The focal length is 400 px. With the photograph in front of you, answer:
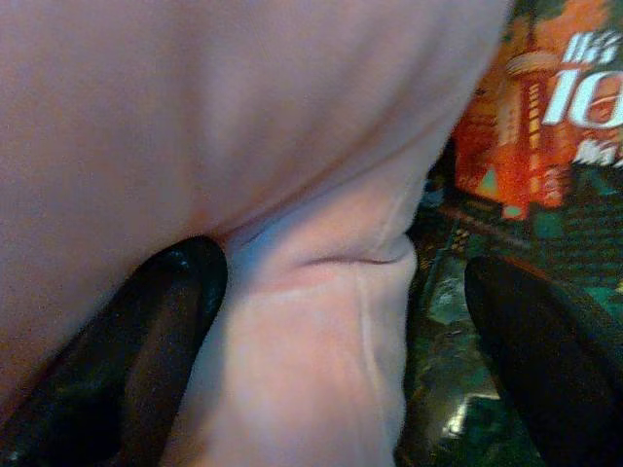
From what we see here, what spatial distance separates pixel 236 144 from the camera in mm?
66

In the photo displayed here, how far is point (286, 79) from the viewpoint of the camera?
0.207 feet

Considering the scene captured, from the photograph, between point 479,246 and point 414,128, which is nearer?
point 414,128

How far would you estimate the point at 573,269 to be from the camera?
0.113 m

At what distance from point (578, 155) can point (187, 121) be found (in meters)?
0.126

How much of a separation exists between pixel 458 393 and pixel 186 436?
69mm

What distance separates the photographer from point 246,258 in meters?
0.095

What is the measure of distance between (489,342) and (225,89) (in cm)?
8.1

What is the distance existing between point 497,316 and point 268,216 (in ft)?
0.185

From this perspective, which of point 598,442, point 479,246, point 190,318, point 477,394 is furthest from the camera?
point 479,246

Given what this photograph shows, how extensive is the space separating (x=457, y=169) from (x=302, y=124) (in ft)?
0.291

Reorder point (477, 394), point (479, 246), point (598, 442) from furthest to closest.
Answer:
point (479, 246)
point (477, 394)
point (598, 442)

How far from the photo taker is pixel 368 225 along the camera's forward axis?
9.1cm

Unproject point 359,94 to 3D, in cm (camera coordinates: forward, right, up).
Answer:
(6.9, 0.8, 2.4)

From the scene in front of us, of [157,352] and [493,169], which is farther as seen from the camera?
[493,169]

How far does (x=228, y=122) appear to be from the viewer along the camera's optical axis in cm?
6.3

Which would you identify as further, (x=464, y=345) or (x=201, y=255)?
(x=464, y=345)

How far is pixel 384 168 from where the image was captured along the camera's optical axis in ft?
0.296

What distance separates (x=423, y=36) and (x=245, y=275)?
0.205 ft

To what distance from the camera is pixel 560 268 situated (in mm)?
114

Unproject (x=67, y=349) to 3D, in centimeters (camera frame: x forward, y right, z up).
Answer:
(6.0, -3.8, -1.8)

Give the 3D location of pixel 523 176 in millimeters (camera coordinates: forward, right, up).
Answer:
(131, 70, 19)

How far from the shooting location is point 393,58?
0.068 meters
